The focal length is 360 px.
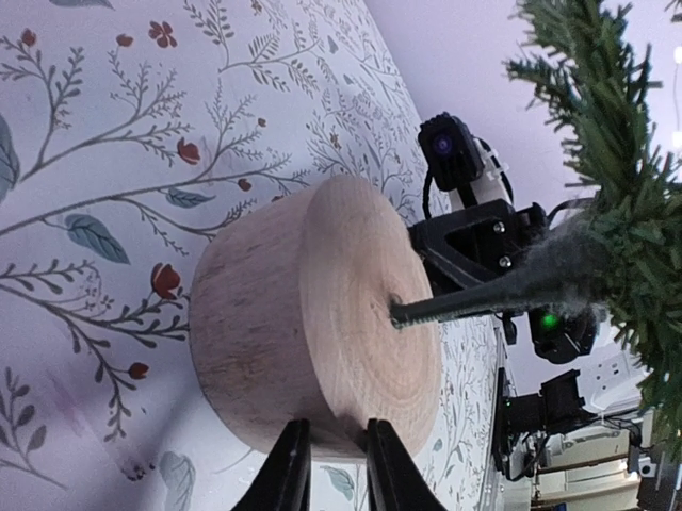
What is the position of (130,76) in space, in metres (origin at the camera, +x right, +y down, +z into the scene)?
(-0.078, -0.066, 0.111)

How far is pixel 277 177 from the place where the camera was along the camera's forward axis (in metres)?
0.178

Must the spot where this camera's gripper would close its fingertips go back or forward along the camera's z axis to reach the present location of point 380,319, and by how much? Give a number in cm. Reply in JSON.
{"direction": "forward", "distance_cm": 2.3}

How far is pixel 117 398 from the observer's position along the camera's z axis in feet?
0.269

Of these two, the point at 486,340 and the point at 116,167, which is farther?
the point at 486,340

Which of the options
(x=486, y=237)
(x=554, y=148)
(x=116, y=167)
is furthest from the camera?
(x=554, y=148)

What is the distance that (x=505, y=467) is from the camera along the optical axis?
16.80 inches

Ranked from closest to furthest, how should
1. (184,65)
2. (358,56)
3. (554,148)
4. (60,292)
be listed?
(60,292) → (184,65) → (358,56) → (554,148)

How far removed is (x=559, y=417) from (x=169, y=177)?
55.3cm

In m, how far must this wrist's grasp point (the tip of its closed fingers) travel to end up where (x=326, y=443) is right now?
0.004

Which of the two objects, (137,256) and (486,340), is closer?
(137,256)

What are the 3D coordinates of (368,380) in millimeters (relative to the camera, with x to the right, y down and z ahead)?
(9, 38, 100)

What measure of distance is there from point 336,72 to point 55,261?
275 mm

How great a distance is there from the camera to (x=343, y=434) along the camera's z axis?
87mm

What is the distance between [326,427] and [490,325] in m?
0.582

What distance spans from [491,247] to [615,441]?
175.84 inches

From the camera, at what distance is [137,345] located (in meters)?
0.093

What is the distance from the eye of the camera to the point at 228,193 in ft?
0.473

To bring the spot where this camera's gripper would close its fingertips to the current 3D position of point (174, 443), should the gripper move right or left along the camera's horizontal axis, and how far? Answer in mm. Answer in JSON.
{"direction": "left", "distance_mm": 50}

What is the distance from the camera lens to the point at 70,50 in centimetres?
8.9

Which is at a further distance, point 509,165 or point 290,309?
point 509,165

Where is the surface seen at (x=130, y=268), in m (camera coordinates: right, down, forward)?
(-0.063, 0.005, 0.098)

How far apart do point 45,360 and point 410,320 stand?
0.115 m

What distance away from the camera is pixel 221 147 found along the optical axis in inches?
5.79

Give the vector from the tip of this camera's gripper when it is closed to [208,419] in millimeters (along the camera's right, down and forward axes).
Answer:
(-43, 4, 12)

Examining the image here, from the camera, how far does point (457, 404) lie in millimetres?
328

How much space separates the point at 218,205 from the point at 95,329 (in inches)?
2.78
